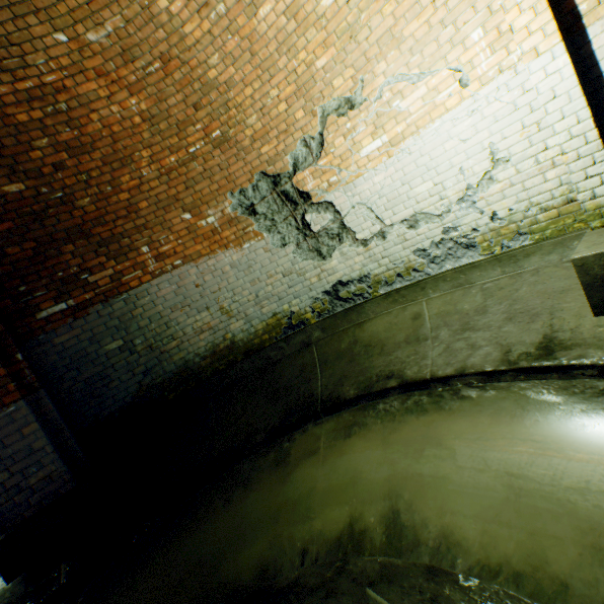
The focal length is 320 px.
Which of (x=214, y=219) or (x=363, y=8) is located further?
(x=214, y=219)

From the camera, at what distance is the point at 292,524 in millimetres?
2365

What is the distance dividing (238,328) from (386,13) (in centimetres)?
420

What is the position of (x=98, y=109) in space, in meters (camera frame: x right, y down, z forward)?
(-2.40, -2.28, 3.82)

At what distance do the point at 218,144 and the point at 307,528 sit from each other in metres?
4.46

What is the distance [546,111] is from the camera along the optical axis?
8.93 ft

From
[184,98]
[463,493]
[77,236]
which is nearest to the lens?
[463,493]

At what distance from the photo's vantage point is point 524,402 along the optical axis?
2356 mm

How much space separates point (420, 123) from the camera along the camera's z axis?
11.7 ft

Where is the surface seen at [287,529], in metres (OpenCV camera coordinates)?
(-0.10, 1.61, 2.34)

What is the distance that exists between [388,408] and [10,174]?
16.2 feet

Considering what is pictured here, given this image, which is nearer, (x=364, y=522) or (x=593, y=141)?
(x=364, y=522)

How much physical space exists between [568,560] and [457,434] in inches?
39.7

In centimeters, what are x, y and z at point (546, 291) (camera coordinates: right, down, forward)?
(237, -11, 309)

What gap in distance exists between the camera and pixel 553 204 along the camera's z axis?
3131 millimetres

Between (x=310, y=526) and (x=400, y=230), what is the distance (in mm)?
3353

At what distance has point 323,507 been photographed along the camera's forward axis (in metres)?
2.37

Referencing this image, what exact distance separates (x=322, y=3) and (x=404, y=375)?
3948 mm

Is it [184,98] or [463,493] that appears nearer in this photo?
[463,493]

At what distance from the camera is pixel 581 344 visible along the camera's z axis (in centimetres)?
243

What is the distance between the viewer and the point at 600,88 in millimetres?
2587

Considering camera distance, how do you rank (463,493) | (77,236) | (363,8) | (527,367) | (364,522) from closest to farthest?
1. (463,493)
2. (364,522)
3. (527,367)
4. (363,8)
5. (77,236)

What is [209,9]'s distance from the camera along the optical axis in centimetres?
336
